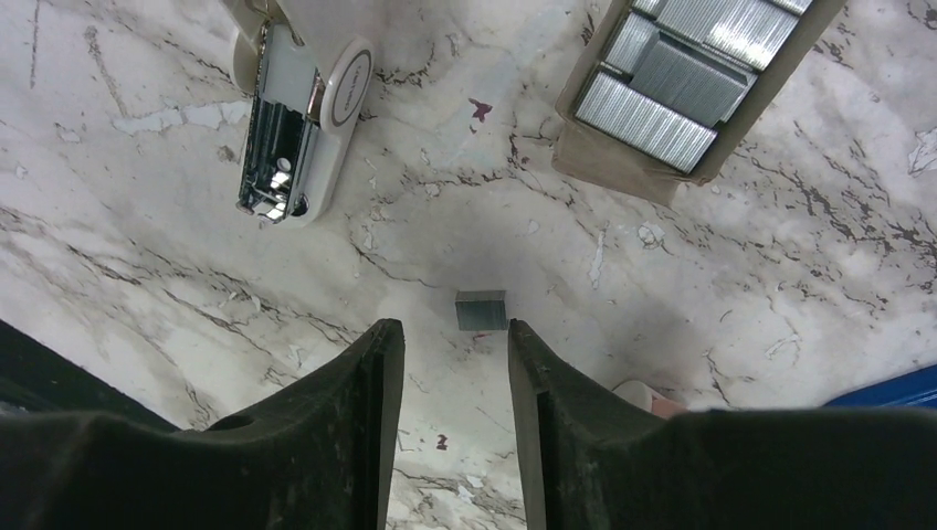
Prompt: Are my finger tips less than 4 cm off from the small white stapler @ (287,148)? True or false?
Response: false

